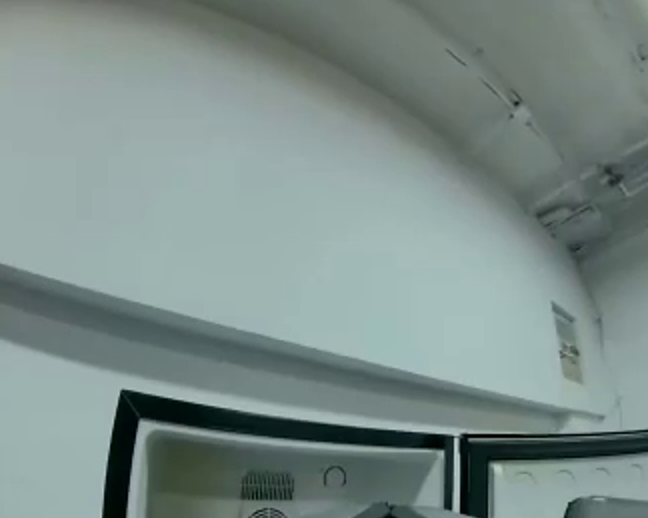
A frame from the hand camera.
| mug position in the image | Not in the image. |
| fridge position in the image | (x=283, y=483) |
